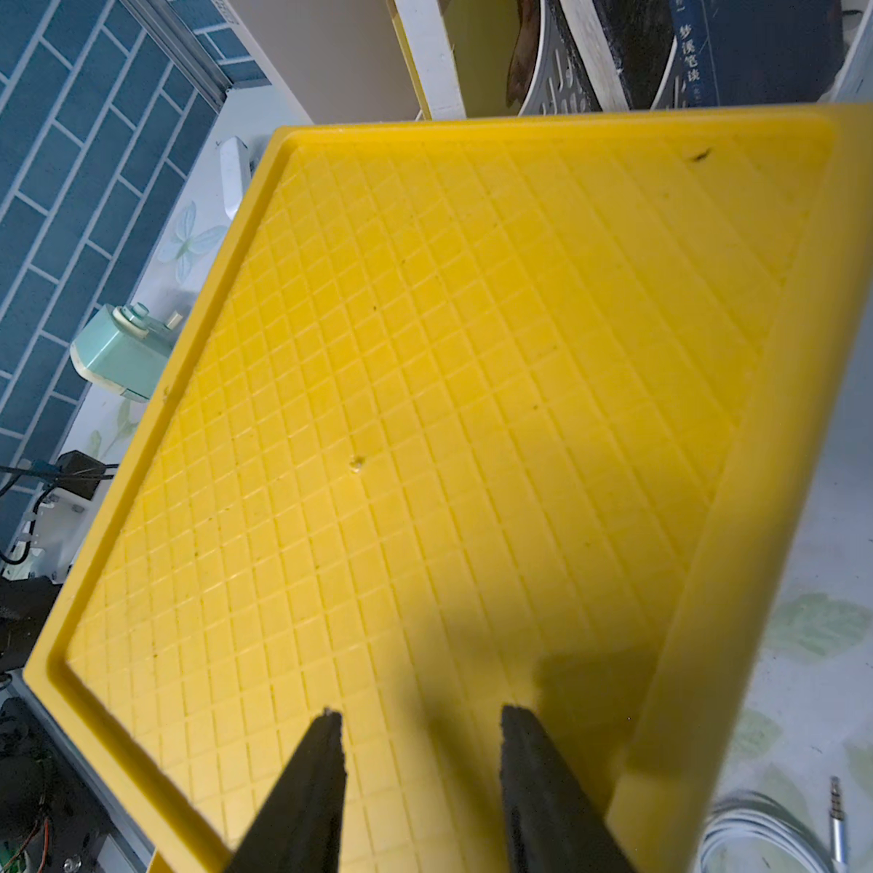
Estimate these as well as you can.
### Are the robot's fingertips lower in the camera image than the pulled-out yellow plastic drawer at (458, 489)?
Yes

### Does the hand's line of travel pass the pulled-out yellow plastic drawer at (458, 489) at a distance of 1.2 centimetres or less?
No

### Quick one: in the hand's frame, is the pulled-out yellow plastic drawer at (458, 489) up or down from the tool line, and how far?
Up by 2.8 centimetres

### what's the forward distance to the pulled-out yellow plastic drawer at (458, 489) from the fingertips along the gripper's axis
3.9 centimetres

